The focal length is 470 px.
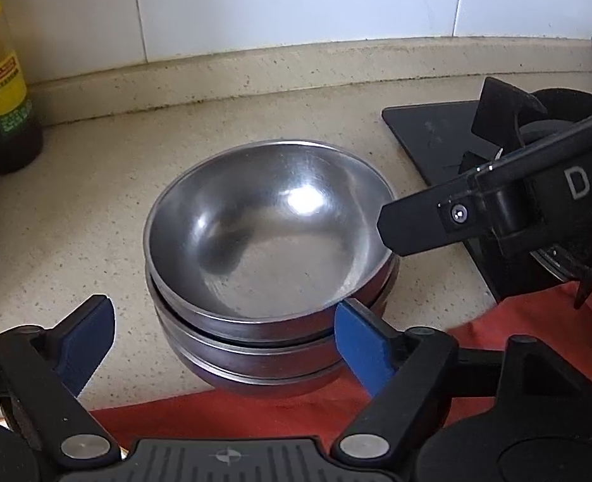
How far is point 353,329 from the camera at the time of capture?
5.06 inches

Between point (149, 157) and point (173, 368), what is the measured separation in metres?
0.19

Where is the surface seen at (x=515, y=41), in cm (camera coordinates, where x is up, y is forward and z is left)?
(21.5, 45.9, -25.6)

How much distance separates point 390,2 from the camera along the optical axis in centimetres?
40.3

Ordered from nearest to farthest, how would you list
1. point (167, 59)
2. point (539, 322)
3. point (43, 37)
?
point (539, 322), point (43, 37), point (167, 59)

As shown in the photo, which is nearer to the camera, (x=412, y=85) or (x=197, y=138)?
(x=197, y=138)

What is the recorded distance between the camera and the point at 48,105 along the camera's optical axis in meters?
0.38

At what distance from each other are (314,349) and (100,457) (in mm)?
128

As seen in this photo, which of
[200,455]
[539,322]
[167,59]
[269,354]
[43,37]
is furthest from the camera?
[167,59]

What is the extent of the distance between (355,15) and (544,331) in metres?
0.32

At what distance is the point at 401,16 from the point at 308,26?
0.315 ft

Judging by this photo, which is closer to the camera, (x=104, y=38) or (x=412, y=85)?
(x=104, y=38)

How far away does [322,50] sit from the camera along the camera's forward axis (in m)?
0.41

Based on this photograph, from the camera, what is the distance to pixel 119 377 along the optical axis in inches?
9.30

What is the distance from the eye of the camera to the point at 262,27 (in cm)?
39.5

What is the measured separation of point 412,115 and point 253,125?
14.2 cm

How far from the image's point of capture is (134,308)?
267 mm

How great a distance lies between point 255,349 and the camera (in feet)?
0.59

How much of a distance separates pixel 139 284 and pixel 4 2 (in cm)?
27.1

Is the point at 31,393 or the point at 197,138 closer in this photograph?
the point at 31,393

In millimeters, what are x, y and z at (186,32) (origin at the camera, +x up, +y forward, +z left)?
(184, 380, 94)

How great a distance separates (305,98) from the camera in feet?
1.39

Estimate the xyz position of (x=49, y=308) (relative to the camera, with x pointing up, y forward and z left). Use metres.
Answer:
(-0.044, 0.262, 0.151)
